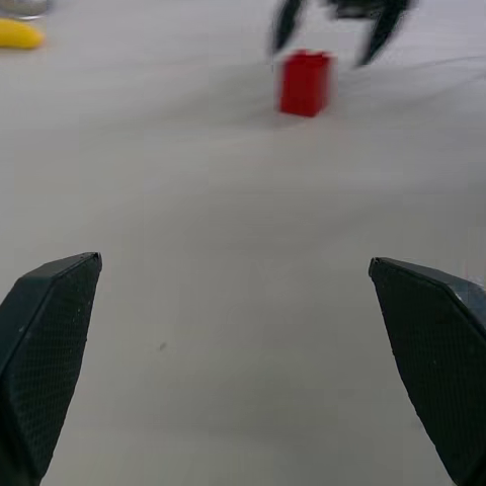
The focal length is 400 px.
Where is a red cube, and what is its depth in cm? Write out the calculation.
Location: (306, 70)
Endpoints: (302, 116), (308, 52)
Apparent size = sqrt((308 - 302)**2 + (116 - 52)**2) = 64 px
Physical size ~ 4.8 cm
Distance from the camera = focal length * physical size / apparent size = 400 * 4.8 / 64 = 30.0 cm
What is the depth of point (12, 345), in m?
0.060
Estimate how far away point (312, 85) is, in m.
0.311
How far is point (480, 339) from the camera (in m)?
0.063
